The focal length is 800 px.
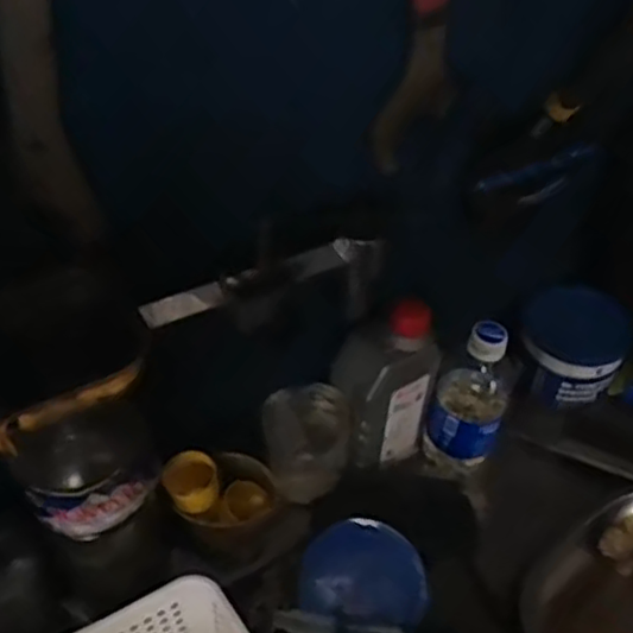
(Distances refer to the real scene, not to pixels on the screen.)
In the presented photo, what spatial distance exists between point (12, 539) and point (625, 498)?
0.498 m

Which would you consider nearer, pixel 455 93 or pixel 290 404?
pixel 455 93

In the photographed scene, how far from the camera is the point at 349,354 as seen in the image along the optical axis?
2.085 feet

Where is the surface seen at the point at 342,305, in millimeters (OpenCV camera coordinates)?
(20, -8, 602)

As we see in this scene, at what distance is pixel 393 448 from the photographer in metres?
0.702

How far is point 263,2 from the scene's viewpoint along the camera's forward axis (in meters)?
0.445

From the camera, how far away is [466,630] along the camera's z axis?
601 mm

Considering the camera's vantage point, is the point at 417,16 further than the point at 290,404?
No

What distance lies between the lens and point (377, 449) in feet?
2.197

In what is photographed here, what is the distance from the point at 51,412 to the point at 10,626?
21.1 cm

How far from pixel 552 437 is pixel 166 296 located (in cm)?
41.7

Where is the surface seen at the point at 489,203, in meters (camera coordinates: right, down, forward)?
(0.138, -0.090, 0.634)

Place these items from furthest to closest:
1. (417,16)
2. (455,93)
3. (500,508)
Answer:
(500,508)
(455,93)
(417,16)

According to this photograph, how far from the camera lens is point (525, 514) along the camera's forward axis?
0.804 meters

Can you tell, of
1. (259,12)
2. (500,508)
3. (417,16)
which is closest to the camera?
(259,12)

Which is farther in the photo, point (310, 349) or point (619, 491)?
point (619, 491)

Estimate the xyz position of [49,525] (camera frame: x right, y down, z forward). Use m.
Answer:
(-0.160, 0.125, 0.481)

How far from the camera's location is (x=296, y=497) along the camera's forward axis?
696mm

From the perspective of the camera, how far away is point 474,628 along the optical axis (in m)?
0.606

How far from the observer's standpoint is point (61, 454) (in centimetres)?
45.6

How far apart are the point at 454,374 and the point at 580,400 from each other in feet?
0.478

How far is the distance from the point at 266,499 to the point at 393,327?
165 mm

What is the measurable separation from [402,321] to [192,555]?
260 millimetres
